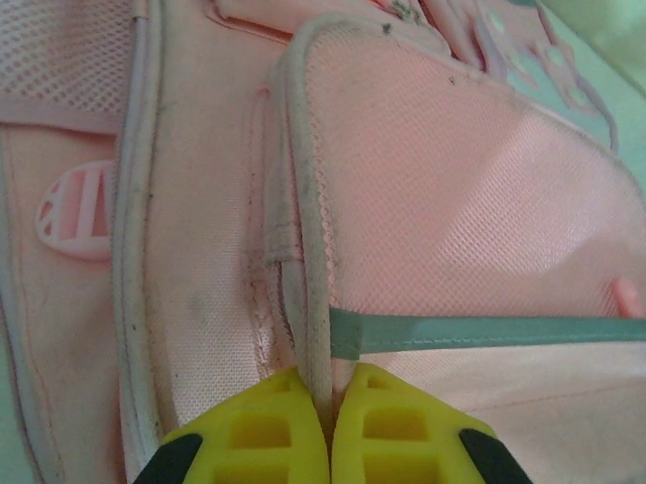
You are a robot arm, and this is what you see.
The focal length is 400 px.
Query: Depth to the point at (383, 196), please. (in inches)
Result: approx. 4.4 inches
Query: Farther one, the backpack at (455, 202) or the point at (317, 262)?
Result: the backpack at (455, 202)
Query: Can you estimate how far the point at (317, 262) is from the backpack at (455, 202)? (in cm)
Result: approx. 6.3 centimetres
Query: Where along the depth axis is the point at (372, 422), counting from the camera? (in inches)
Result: approx. 2.8 inches
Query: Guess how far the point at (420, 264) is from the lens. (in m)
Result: approx. 0.114 metres
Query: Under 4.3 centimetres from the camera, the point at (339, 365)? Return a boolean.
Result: false
